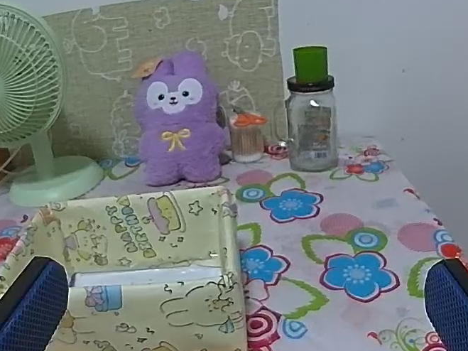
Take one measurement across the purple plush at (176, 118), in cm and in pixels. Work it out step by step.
Real size ~ 12.5 cm
Edge pixels: (138, 122), (215, 114)
Size in the image = sqrt((215 - 138)**2 + (122 - 114)**2) = 77 px
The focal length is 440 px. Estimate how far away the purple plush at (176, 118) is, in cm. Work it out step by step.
Distance from the camera = focal length * real size / size in the image = 440 * 12.5 / 77 = 71.4 cm
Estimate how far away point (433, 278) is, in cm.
10.3
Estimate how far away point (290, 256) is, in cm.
46.7
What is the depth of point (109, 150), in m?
0.805
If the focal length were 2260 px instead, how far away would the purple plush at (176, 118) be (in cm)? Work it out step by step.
Distance from the camera = focal length * real size / size in the image = 2260 * 12.5 / 77 = 366.9 cm
